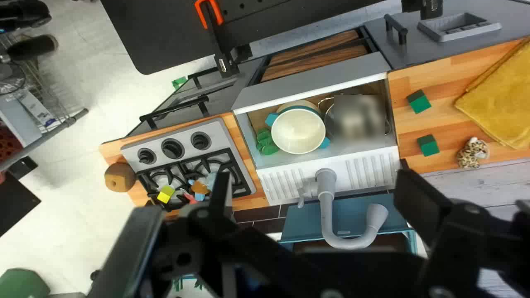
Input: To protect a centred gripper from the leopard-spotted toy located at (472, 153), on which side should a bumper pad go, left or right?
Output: Right.
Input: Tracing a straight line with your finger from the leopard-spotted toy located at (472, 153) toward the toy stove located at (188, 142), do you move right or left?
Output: Left.
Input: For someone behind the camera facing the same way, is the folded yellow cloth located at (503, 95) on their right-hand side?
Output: Yes.
